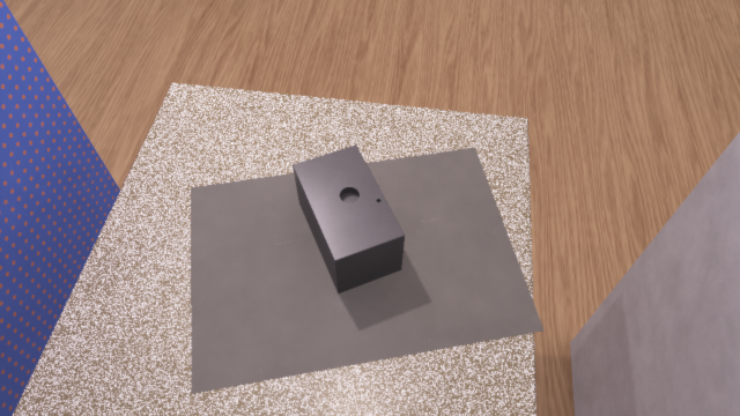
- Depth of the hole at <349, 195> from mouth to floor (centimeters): 1.1
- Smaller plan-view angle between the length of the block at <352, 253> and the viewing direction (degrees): 23
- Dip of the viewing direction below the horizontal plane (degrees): 56
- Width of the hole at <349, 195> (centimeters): 2.2
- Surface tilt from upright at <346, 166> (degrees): 90
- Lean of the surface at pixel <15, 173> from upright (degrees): 0
